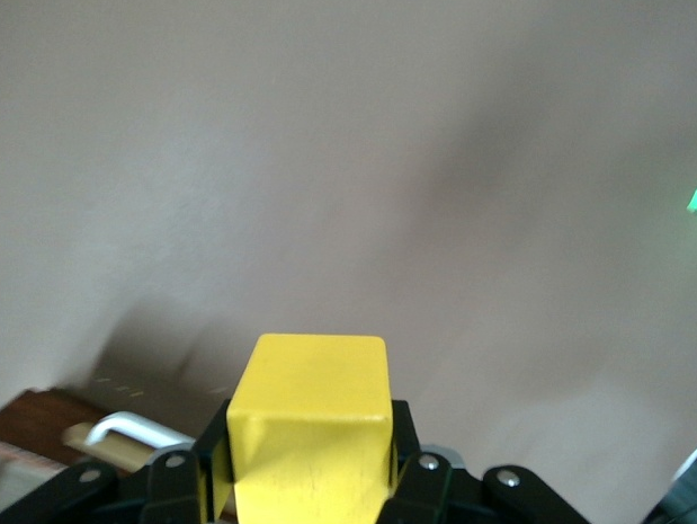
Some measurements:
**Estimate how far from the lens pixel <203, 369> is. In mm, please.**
546

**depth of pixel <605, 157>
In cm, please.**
52.7

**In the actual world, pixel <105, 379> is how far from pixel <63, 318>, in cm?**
9.0

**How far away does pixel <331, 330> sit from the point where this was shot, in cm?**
54.8

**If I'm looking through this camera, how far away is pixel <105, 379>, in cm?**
53.8

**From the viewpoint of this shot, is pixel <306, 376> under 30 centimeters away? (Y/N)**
Y.

